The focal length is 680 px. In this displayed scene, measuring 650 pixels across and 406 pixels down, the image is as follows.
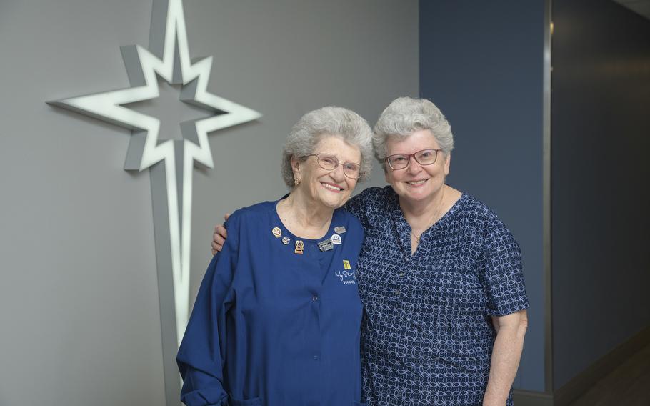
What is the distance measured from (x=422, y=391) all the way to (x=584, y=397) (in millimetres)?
3060

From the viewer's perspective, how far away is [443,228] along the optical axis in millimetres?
2018

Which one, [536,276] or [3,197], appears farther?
[536,276]

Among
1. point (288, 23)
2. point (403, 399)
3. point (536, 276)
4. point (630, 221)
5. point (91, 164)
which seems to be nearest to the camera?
point (403, 399)

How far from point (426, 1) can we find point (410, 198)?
9.86ft

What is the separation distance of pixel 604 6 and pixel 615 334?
2.48m

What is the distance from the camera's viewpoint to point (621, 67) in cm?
525

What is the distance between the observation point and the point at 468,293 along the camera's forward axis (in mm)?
1929

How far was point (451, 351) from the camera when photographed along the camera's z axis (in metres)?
1.93

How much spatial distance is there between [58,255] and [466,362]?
137 centimetres

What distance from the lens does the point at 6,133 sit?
2.10 m

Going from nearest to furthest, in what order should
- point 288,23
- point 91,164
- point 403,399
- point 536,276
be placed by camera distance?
point 403,399, point 91,164, point 288,23, point 536,276

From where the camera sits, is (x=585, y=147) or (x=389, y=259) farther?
(x=585, y=147)

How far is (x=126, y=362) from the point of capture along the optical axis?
2559mm

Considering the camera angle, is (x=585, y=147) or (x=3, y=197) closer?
(x=3, y=197)

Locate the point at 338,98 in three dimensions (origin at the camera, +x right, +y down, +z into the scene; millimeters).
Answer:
(80, -599, 3893)

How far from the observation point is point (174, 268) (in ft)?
8.74

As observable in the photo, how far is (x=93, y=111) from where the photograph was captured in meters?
2.32

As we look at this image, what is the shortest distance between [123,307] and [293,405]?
38.1 inches

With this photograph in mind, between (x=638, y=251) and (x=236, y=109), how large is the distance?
13.7 ft

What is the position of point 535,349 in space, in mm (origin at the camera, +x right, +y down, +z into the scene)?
(1314, 913, 4246)

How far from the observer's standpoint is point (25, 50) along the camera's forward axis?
2150 mm

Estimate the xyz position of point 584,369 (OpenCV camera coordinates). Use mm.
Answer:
(1795, 1148, 4699)
